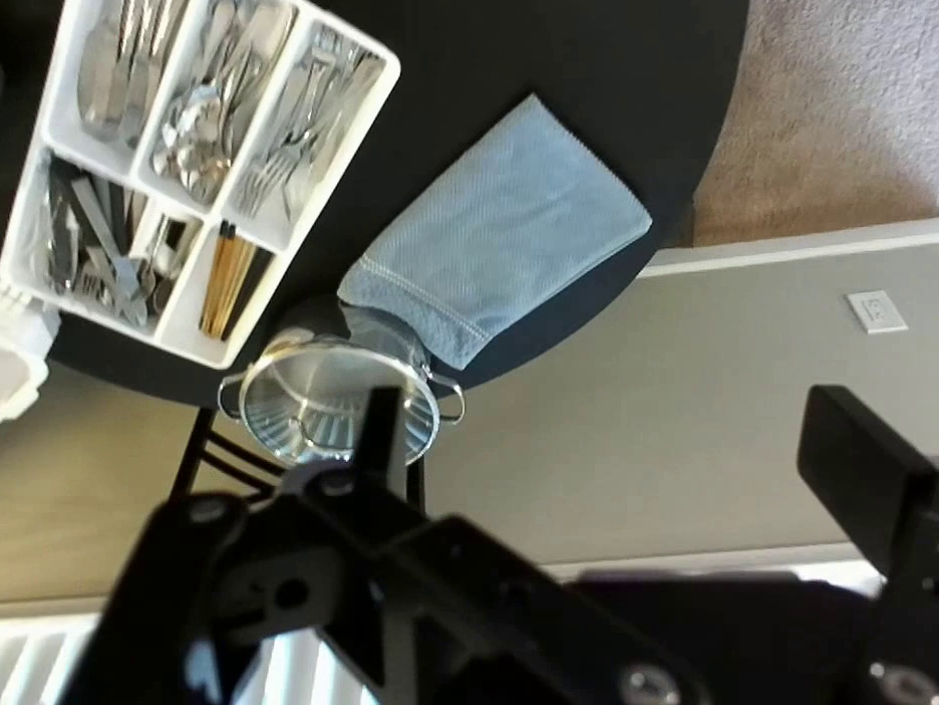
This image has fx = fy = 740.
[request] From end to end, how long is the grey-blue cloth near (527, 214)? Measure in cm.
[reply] 30.9 centimetres or so.
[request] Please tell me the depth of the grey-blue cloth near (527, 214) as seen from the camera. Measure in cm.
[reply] Approximately 84.4 centimetres.
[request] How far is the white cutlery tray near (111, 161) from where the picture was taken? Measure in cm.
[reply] Looks like 79.0 centimetres.
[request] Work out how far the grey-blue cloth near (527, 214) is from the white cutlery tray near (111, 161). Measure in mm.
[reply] About 455 millimetres apart.
